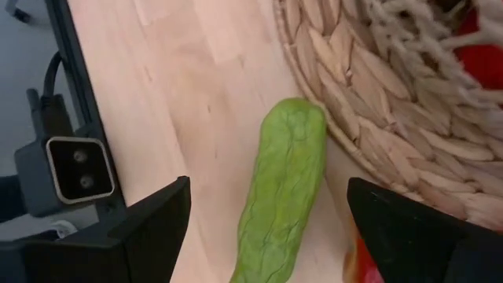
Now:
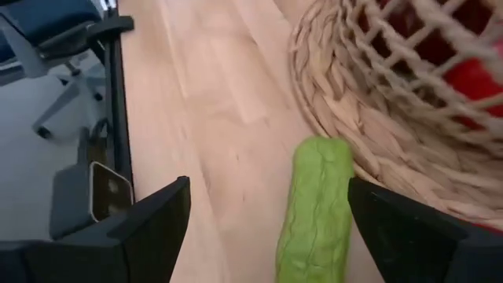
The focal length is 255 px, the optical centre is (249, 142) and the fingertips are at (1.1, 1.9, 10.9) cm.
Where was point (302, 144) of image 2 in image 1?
[273, 111]
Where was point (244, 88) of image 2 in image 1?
[215, 11]
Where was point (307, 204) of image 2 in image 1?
[270, 186]
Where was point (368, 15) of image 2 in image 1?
out of view
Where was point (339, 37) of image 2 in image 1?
out of view
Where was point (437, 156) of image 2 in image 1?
[426, 118]
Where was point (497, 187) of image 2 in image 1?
[480, 158]
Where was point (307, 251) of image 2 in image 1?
[266, 231]
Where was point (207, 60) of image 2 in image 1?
out of view
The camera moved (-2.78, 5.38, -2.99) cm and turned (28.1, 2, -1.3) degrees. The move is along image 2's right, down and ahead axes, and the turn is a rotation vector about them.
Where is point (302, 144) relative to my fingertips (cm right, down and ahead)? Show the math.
Same point in image 1: (273, 111)
Lens distortion: small
With the camera's turn undone = (273, 111) rotated by (-28.1, -2, 1.3) degrees = (264, 241)
Parallax in y = 241 - 144 = 97 px
Pixels from centre = 241 - 142 = 99 px
Depth = (focal length * move down - pixels from centre * move ahead) / parallax = (255 * 5.38 - 99 * (-2.99)) / 97 = (1371.9 - (-296.01)) / 97 = 1667.91 / 97 = 17.2 cm
Right of the camera = (x - centre x) * depth / focal length = (302 - 249) * 17.2 / 255 = 3.6 cm
Down from the camera = (y - centre y) * depth / focal length = (144 - 142) * 17.2 / 255 = 0.1 cm
From the fingertips = (right, down, depth) - fingertips = (3.6, 0.1, 17.2) - (1.1, 1.9, 10.9) = (2.5, -1.8, 6.3) cm
Between the fingers? no
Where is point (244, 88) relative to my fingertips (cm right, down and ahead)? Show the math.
Same point in image 1: (215, 11)
Lens distortion: small
With the camera's turn undone = (215, 11) rotated by (-28.1, -2, 1.3) degrees = (211, 145)
Parallax in y = 145 - 88 = 57 px
Pixels from centre = 145 - 142 = 3 px
Depth = (focal length * move down - pixels from centre * move ahead) / parallax = (255 * 5.38 - 3 * (-2.99)) / 57 = (1371.9 - (-8.97)) / 57 = 1380.87 / 57 = 24.2 cm
Right of the camera = (x - centre x) * depth / focal length = (244 - 249) * 24.2 / 255 = -0.5 cm
Down from the camera = (y - centre y) * depth / focal length = (88 - 142) * 24.2 / 255 = -5.1 cm
From the fingertips = (right, down, depth) - fingertips = (-0.5, -5.1, 24.2) - (1.1, 1.9, 10.9) = (-1.6, -7.0, 13.3) cm
Between the fingers? no
